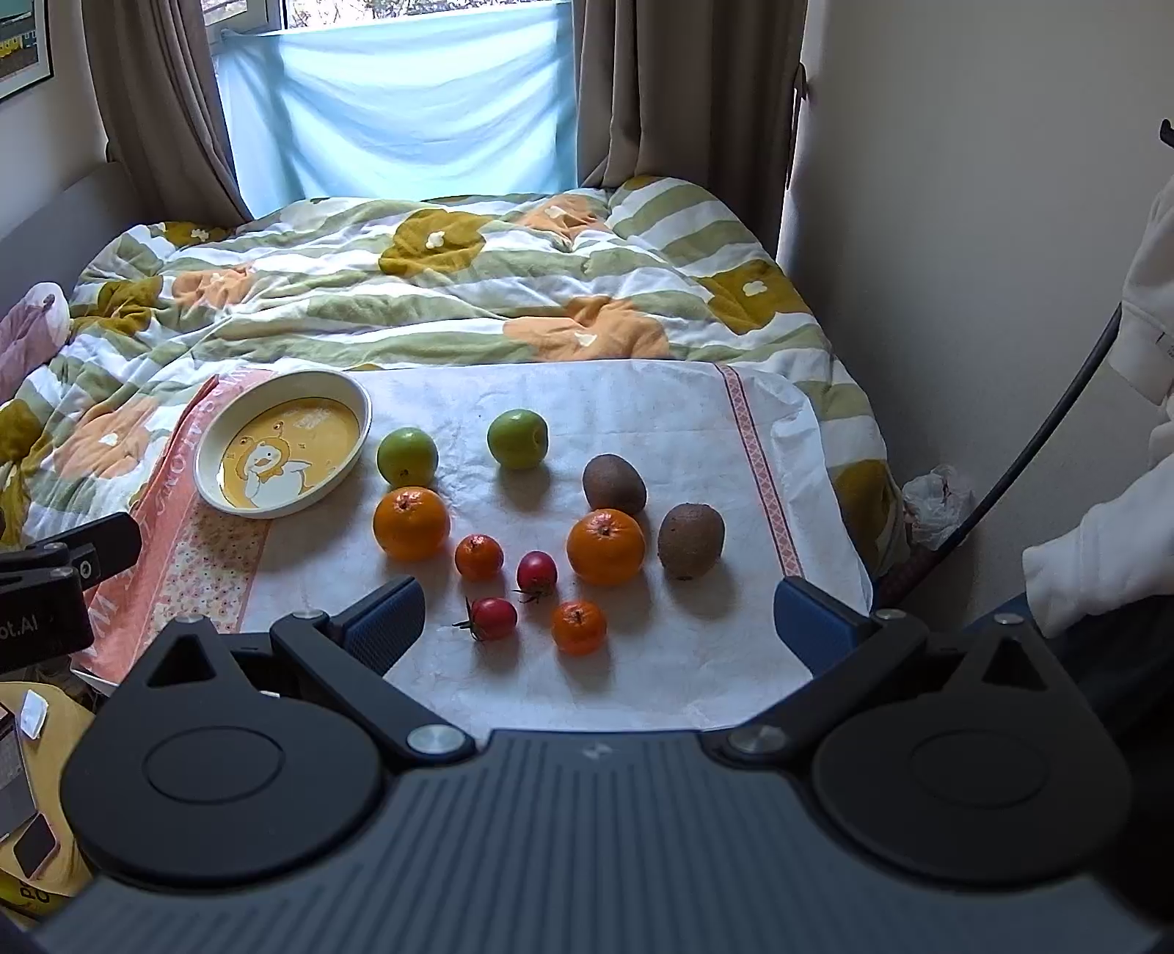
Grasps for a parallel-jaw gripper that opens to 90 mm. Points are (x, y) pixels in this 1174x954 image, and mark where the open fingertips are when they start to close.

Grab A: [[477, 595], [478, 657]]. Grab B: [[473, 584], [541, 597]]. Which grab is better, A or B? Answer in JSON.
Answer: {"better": "A", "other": "misses"}

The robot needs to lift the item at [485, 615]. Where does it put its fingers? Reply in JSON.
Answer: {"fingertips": [[486, 660], [500, 589]]}

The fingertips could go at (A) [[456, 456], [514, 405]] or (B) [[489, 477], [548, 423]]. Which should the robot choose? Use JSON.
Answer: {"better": "B", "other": "misses"}

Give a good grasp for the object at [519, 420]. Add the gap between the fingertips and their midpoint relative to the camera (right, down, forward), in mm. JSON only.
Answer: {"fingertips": [[478, 446], [558, 454]], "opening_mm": 73, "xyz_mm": [-67, -1, 486]}

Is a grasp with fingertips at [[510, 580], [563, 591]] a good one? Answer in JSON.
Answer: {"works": true}

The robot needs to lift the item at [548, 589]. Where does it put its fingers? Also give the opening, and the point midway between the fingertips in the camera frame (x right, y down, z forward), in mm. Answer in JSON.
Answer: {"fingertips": [[511, 575], [564, 588]], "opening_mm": 42, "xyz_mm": [-42, 99, 406]}

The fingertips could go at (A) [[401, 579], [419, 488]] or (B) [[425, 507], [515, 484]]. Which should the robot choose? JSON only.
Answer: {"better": "A", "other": "finger_hits_object"}

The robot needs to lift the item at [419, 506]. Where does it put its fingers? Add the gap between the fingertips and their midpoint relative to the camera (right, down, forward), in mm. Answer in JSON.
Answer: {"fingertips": [[361, 543], [468, 533]], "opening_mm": 90, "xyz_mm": [-142, 69, 413]}

